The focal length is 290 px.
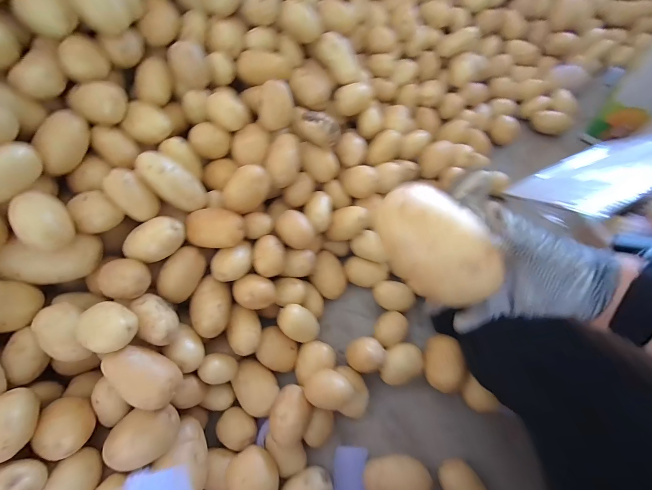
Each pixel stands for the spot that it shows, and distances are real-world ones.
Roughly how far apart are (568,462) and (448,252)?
0.36 meters

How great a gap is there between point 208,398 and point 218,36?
0.73 metres

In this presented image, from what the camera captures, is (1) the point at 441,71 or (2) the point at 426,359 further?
(1) the point at 441,71

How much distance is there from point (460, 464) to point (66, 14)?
3.294 feet

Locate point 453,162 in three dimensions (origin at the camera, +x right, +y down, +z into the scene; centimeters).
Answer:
(32.7, -21.1, 75.1)

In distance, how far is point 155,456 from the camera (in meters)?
0.45

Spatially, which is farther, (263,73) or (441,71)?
(441,71)

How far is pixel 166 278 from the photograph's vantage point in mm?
508

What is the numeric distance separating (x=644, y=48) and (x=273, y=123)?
126.6 centimetres

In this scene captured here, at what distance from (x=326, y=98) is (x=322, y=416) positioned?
688 mm

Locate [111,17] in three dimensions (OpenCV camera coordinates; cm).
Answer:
(-35.6, -37.7, 48.7)

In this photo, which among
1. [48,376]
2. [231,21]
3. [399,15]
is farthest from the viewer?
[399,15]

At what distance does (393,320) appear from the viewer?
0.62 meters

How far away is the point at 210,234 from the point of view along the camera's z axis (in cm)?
53.8

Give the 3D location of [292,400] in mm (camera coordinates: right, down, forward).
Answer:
(-62, 285, 539)

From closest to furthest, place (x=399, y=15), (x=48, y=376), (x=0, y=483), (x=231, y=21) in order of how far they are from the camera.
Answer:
(x=0, y=483), (x=48, y=376), (x=231, y=21), (x=399, y=15)

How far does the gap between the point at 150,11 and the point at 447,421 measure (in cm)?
96.4

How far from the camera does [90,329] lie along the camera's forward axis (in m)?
0.41

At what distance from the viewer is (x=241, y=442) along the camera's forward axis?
0.55 metres

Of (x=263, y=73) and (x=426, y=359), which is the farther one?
(x=263, y=73)

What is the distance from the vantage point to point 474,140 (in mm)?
831

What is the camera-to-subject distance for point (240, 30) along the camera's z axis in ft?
2.08

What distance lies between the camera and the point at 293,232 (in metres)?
0.60
